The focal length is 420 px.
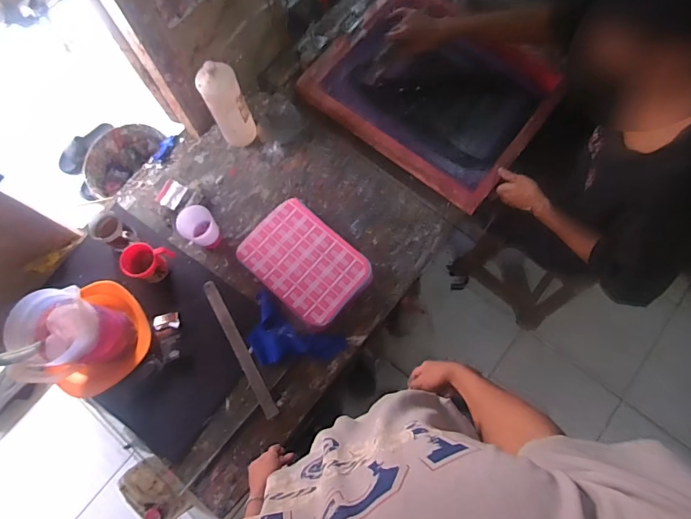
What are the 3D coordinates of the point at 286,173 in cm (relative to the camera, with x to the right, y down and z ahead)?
(-15.0, -21.9, 107.9)

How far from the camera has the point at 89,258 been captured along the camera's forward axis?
101.5cm

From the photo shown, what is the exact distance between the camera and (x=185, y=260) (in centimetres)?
101.3

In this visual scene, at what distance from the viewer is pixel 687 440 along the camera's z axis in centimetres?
158.2

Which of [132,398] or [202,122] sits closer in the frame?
[132,398]

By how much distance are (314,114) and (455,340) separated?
107.2cm

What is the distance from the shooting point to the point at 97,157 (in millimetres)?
1526

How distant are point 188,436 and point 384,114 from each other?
927 millimetres

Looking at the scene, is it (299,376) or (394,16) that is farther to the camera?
(394,16)

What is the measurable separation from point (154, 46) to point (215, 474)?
0.931 m

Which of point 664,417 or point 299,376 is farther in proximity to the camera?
point 664,417

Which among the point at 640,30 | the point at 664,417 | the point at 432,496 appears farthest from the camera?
the point at 664,417

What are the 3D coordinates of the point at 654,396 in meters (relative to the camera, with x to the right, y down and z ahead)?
(1.205, 0.535, 1.650)

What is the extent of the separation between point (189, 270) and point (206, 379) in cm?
25.7

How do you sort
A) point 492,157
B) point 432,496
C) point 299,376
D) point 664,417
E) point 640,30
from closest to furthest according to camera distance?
point 432,496, point 640,30, point 299,376, point 492,157, point 664,417

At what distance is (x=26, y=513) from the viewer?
1.773 metres

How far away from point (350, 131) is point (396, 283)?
420 millimetres

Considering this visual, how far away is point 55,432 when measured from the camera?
1755 millimetres

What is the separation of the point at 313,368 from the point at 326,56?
83.4cm

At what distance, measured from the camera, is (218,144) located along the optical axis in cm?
111.1

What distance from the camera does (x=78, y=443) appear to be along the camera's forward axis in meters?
1.810

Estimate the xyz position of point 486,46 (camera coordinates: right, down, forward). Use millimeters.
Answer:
(362, -549, 1091)

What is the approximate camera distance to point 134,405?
0.930m
